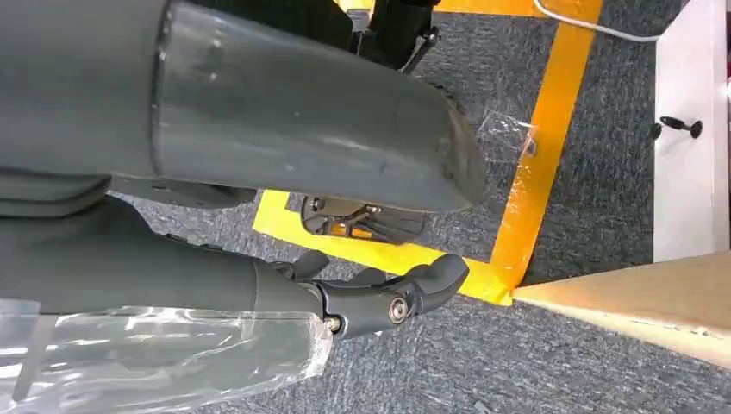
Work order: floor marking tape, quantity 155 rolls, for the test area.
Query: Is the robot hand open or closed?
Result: Open, fingers mostly extended
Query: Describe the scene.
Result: Dark grey robot parts, including a jointed hand, extend over a grey carpet from the left. Yellow and orange tape marks out an area on the floor. On the right are a white panel with a small black fitting and a light wood-coloured piece.
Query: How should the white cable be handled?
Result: Move it gently aside without pulling hard or kinking it.
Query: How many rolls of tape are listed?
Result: The work order lists 155 rolls of tape.
Query: Please identify which of the grey floor at pixel column 561, row 363 and the spot at column 458, row 32 is nearest the camera.
Result: The grey floor at pixel column 561, row 363
